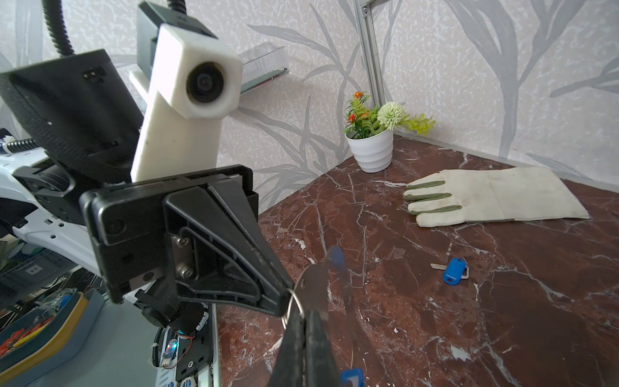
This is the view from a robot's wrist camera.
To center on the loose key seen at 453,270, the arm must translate right.
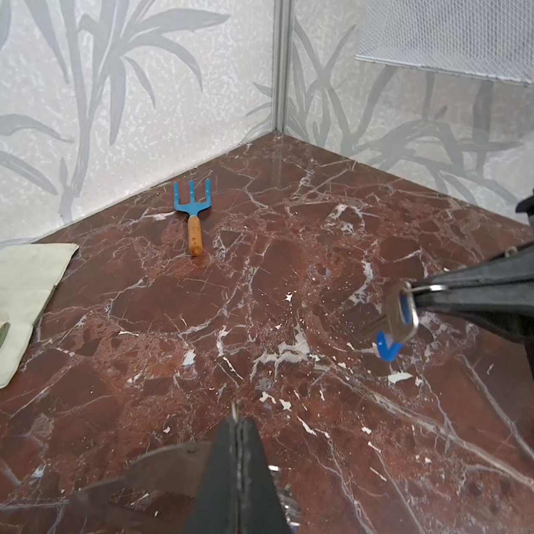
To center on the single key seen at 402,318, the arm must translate right.
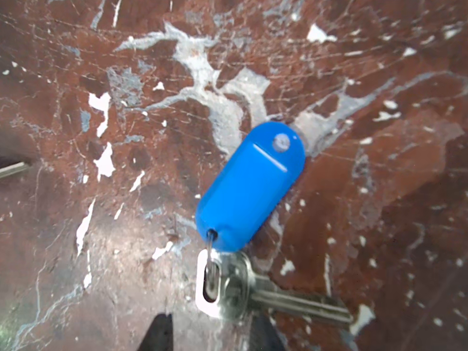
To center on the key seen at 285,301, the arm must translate right.
